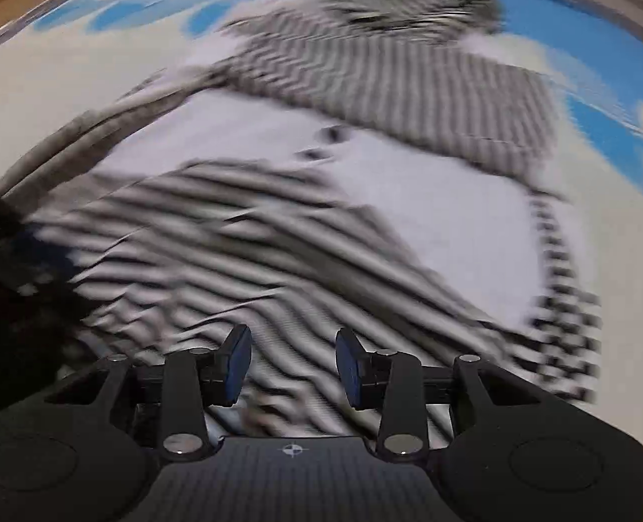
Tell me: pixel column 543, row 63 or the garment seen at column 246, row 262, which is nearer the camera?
garment seen at column 246, row 262
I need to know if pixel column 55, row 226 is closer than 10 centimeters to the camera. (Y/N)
N.
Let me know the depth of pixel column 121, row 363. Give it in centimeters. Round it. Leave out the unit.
8
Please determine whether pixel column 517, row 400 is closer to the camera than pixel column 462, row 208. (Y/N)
Y.
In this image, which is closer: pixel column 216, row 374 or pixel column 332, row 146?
pixel column 216, row 374
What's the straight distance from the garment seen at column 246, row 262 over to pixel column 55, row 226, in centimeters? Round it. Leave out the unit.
17
